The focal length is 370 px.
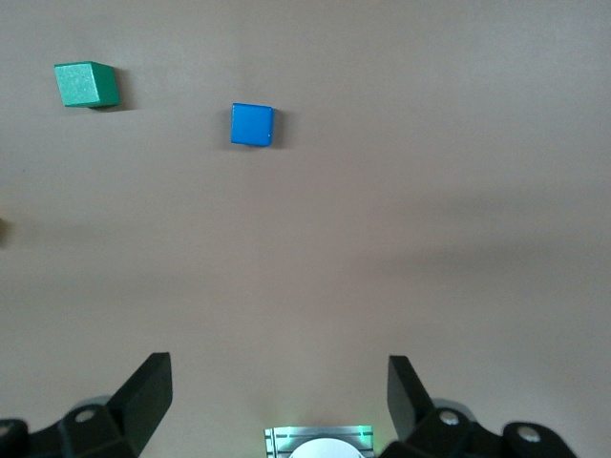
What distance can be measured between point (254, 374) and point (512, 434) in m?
0.573

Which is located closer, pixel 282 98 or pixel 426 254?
pixel 282 98

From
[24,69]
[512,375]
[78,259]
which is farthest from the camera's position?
[512,375]

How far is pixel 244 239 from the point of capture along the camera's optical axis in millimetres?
552

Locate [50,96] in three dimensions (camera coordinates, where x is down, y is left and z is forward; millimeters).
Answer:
(-183, 352, 499)

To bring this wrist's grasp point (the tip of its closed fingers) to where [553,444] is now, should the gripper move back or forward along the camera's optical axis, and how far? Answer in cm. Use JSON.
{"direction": "back", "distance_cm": 7.1}

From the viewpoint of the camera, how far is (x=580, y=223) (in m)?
0.537

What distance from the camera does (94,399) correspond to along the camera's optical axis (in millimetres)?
637

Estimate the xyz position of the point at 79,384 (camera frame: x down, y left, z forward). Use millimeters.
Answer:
(264, 392, 629)

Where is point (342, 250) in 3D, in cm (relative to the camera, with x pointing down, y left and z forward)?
(3.0, -5.1, 55.5)

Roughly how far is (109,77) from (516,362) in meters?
0.744

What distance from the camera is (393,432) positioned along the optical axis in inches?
25.53

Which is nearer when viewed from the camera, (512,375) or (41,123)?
(41,123)

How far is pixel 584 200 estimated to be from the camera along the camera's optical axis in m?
0.528

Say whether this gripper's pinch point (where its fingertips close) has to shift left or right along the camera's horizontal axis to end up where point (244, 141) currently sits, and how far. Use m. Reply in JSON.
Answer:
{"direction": "left", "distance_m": 0.069}

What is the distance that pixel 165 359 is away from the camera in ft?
0.469

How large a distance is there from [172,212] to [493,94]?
476 mm

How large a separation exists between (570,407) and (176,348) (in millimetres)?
677

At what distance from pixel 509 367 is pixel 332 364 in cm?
29.3

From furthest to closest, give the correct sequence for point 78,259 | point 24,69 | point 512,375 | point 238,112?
point 512,375
point 78,259
point 24,69
point 238,112

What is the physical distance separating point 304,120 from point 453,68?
208 mm

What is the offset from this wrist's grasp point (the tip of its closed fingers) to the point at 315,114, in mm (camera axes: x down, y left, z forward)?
(-218, -21, 337)

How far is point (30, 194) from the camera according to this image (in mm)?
537

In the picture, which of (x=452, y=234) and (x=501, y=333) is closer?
(x=452, y=234)

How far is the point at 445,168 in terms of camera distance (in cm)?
51.9

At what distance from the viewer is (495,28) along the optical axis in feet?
1.537

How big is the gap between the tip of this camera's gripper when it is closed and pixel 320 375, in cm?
49.0
